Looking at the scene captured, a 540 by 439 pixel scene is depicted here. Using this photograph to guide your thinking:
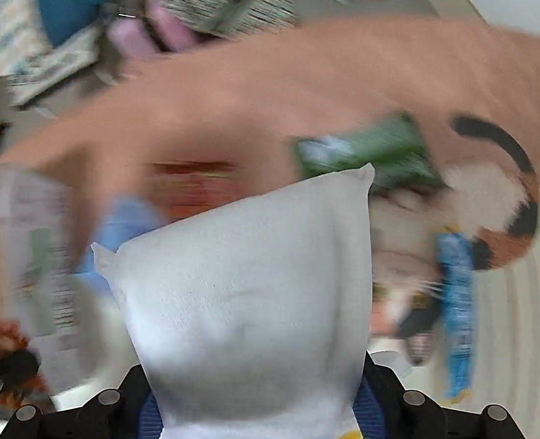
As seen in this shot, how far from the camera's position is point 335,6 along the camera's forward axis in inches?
24.37

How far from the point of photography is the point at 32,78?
744 millimetres

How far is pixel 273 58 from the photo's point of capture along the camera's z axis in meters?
0.282

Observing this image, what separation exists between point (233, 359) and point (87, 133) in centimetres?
33.8

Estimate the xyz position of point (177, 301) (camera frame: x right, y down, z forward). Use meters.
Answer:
(-0.029, 0.025, 0.088)

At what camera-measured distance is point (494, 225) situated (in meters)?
0.221

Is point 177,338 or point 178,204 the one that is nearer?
point 177,338

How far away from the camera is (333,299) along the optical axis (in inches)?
3.56

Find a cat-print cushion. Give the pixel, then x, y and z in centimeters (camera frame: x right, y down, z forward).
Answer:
(494, 201), at (20.7, -2.4, 22.5)

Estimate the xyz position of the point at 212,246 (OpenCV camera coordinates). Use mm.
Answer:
(-18, 8, 92)

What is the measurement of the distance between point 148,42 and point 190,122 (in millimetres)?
709

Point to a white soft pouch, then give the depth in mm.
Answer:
(248, 304), 89 mm

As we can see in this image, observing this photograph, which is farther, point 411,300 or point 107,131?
point 107,131

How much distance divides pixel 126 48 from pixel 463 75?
2.923 ft

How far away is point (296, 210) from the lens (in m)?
0.094

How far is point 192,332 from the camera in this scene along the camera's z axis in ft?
0.285

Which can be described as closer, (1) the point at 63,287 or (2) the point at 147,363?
(2) the point at 147,363

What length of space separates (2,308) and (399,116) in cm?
40.0

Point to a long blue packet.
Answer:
(457, 309)

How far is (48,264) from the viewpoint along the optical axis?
0.255m
